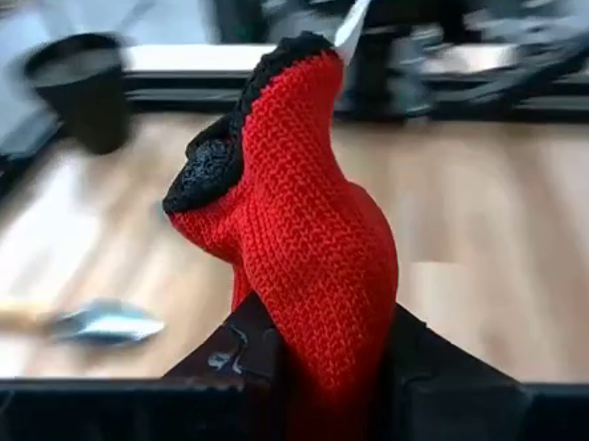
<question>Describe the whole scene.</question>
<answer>A red and black knitted item is held upright by a dark gripper in the foreground. Behind it is a blurry light wooden surface with a metal utensil on the left and a dark cup-shaped object at the upper left. Dark bars and other equipment run along the far edge.</answer>
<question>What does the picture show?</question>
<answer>A red knitted item with black trim is held up in a dark gripper above a blurry wooden surface.</answer>
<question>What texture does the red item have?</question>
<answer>It has a ribbed, knitted texture.</answer>
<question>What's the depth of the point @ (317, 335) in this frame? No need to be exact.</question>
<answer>~72 millimetres</answer>
